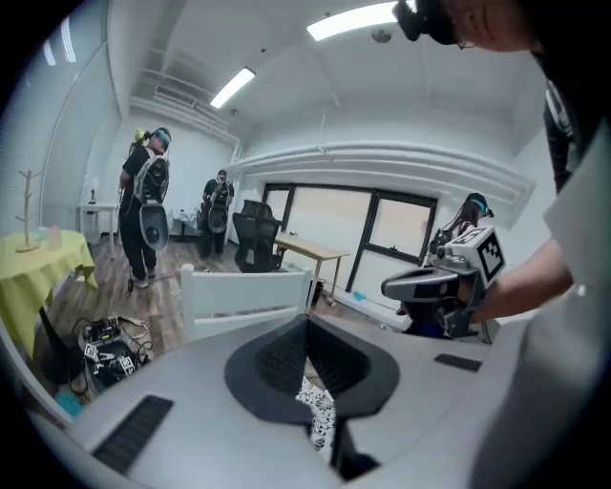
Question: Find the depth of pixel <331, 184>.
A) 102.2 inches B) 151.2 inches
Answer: A) 102.2 inches

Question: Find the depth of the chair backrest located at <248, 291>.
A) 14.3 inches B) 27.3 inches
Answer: A) 14.3 inches

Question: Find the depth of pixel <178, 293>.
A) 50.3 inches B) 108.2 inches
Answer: A) 50.3 inches

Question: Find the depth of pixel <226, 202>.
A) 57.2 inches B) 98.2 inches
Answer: B) 98.2 inches

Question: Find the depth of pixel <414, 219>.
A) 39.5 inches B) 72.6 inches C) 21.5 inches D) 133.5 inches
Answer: B) 72.6 inches

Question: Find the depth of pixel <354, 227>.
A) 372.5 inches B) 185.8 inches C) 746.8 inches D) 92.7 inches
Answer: D) 92.7 inches

